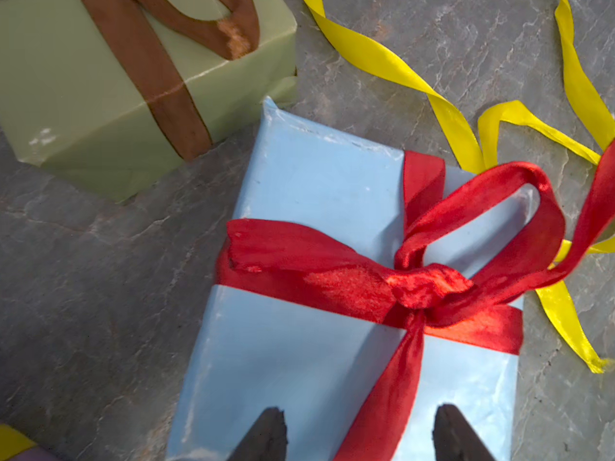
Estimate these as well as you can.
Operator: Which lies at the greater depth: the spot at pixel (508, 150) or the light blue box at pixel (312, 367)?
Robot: Looks like the spot at pixel (508, 150).
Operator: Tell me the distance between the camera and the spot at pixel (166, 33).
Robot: The depth is 16.2 cm.
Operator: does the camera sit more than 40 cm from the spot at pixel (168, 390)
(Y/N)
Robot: N
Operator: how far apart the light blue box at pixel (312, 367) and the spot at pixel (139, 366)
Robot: Around 12.2 cm, point to point.
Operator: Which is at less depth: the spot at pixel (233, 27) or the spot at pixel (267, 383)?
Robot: The spot at pixel (267, 383) is closer.
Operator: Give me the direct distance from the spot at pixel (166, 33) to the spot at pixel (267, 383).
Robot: Close to 15.0 cm.
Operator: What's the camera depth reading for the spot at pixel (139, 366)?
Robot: About 19.2 cm from the camera.
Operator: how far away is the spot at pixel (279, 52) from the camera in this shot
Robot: I'd say 17.4 cm.
